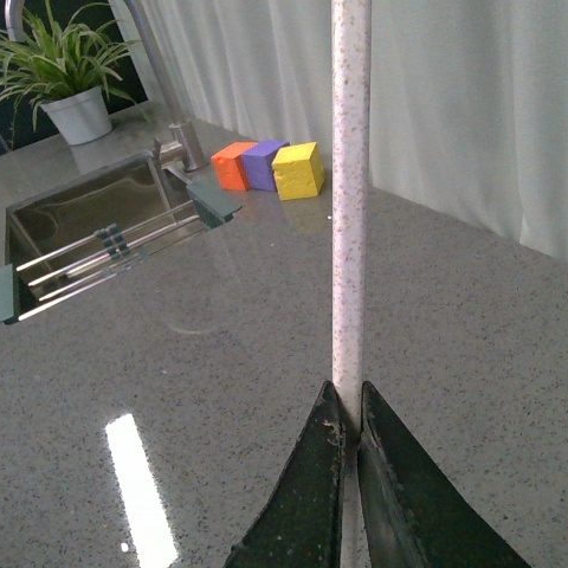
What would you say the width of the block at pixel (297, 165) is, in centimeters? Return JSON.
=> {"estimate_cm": 7.7}
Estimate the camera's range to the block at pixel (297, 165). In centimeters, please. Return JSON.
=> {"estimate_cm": 67.1}
